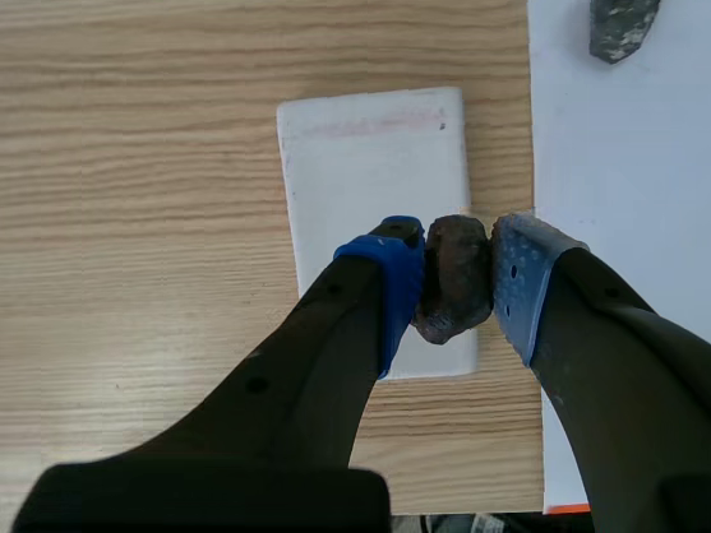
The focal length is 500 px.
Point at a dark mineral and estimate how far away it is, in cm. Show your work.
Position in the image: (626, 0)
Edge pixels: (591, 15), (653, 17)
Apparent size = √((653 - 591)² + (17 - 15)²) = 62 px
Real size ≈ 1.9 cm
Distance from the camera = focal length × real size / apparent size = 500 × 1.9 / 62 = 15.3 cm
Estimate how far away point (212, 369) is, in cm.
19.5
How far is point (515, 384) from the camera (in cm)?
19.0
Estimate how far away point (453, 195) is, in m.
0.166
